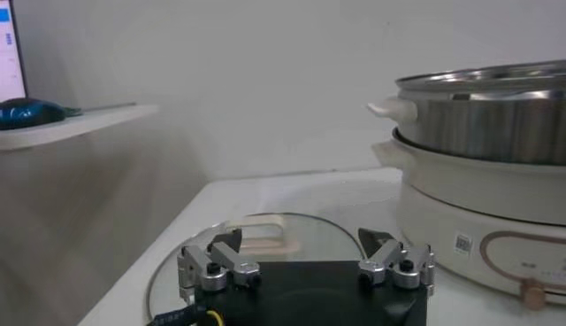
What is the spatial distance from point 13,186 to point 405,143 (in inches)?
39.30

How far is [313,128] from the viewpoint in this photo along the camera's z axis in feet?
2.282

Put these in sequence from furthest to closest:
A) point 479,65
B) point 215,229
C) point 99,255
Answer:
1. point 99,255
2. point 479,65
3. point 215,229

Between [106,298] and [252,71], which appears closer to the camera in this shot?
[106,298]

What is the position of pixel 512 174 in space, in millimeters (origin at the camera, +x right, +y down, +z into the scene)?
(202, 7, 256)

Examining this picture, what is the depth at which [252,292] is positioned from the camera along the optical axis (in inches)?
5.94

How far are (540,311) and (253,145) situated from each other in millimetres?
580

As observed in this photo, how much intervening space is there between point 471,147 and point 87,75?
800 millimetres

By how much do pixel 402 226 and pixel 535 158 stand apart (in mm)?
188

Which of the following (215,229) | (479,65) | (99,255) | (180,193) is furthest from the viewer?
(99,255)

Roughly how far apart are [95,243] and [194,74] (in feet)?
1.874

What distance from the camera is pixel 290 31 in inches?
24.96

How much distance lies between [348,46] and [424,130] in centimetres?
38.9

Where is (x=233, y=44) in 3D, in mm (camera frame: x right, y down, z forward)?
(-117, -271, 650)

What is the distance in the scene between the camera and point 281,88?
672mm

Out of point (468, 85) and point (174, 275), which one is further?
point (174, 275)

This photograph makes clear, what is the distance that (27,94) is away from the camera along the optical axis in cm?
64.9

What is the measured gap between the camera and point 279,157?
2.371ft

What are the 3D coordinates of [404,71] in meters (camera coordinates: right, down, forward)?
(0.264, -0.209, 0.643)

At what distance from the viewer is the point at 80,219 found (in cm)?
81.1

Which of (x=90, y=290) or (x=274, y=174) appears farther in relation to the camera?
(x=90, y=290)

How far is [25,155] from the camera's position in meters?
0.759

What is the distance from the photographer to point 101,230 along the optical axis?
819 millimetres
